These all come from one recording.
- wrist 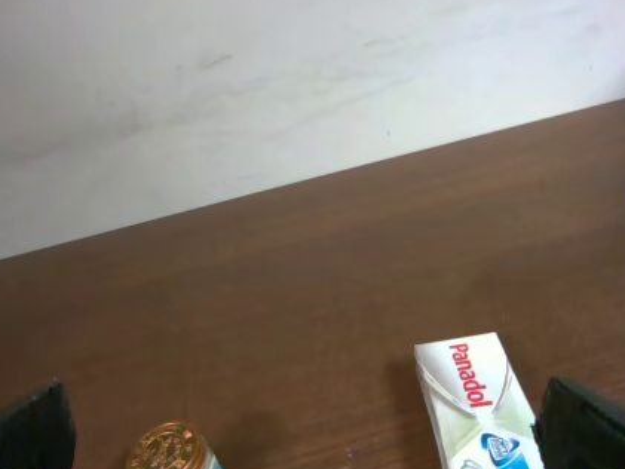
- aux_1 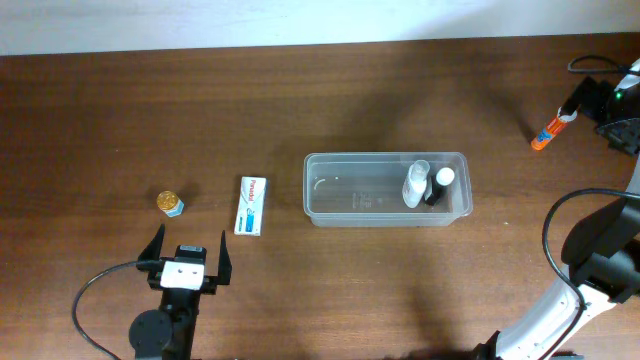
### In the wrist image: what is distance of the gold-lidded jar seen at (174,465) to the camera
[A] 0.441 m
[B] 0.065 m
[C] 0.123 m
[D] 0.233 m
D

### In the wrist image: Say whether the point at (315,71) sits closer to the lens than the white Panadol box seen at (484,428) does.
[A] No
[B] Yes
A

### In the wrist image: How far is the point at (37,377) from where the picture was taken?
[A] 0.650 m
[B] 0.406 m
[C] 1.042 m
B

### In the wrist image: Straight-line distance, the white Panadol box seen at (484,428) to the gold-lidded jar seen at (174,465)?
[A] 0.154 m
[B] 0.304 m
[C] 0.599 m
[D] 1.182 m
A

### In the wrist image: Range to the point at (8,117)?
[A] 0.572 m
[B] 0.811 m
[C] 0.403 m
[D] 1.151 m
A

